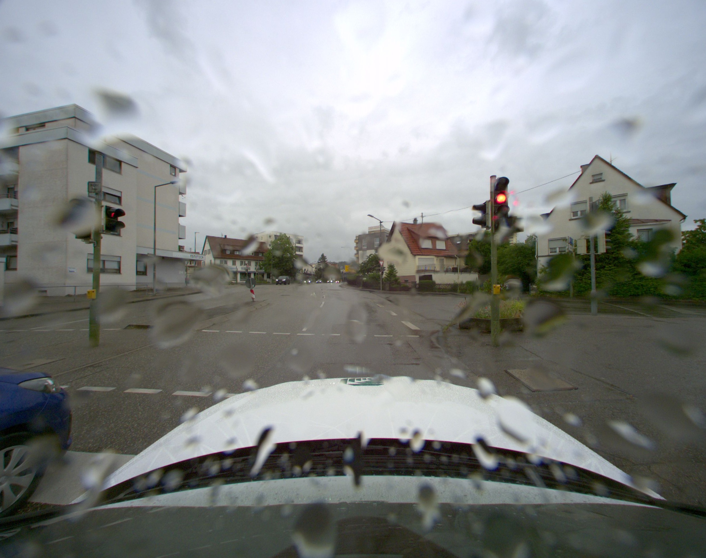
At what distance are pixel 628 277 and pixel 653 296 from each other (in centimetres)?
164

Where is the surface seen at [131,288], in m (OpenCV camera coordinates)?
(-20.99, 1.03, 24.51)

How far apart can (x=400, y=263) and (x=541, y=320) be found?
92.1 ft

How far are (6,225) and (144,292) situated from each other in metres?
11.8

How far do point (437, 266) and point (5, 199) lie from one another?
1639 inches

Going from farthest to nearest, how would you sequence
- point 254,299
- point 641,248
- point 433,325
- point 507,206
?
point 641,248
point 254,299
point 433,325
point 507,206

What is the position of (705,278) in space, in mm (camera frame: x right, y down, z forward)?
(20377, 39, 15478)

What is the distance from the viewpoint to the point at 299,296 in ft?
68.7

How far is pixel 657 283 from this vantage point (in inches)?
657

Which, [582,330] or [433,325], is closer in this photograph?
[582,330]

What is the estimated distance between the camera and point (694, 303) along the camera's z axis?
1480 cm

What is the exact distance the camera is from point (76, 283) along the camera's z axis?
20.5m

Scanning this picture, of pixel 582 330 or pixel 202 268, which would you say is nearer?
pixel 582 330

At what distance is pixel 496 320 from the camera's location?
6642 mm

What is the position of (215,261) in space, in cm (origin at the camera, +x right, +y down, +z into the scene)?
(-3737, -417, 6929)

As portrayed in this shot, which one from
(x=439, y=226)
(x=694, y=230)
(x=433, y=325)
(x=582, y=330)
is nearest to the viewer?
(x=582, y=330)

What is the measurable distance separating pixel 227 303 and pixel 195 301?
3916mm

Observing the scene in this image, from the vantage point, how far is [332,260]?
62451 millimetres

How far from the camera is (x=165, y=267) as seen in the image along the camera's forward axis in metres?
29.7

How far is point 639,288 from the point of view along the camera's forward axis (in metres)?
17.2

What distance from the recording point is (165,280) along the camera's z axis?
29.7 metres

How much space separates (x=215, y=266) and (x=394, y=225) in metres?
53.9

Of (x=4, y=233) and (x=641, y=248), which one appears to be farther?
(x=4, y=233)
